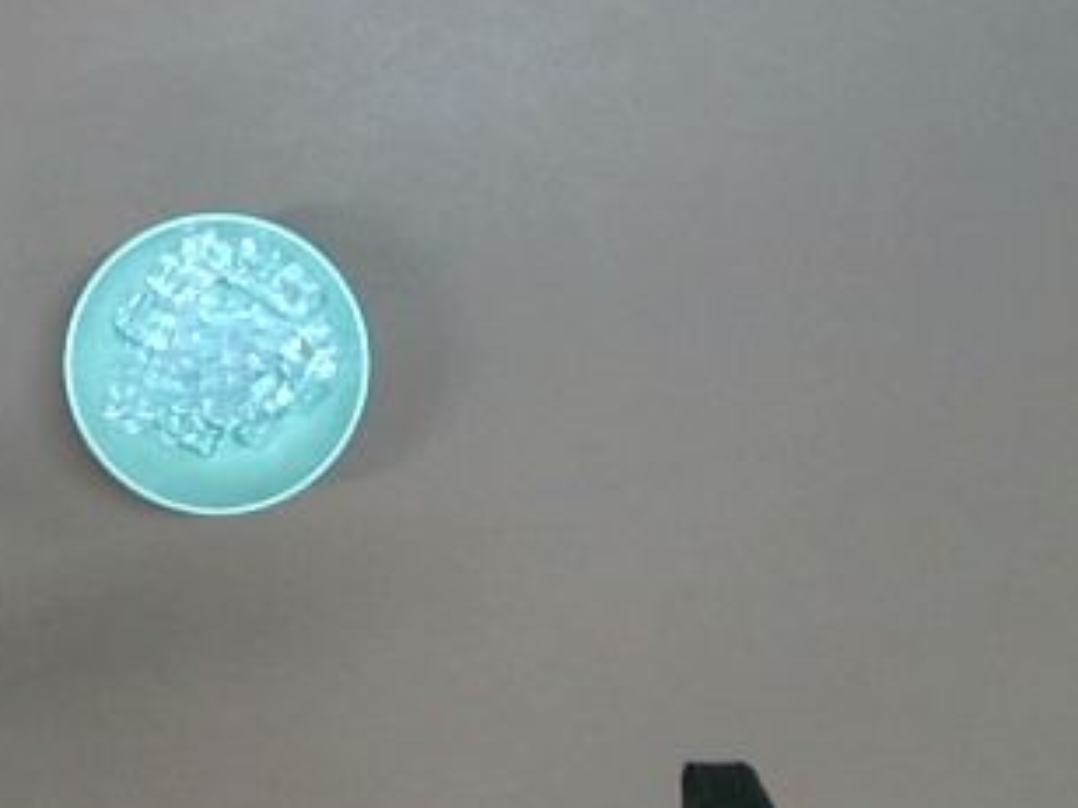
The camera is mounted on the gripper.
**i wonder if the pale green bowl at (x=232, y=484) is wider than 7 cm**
Yes

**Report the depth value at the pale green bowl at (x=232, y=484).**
Roughly 62.0 cm

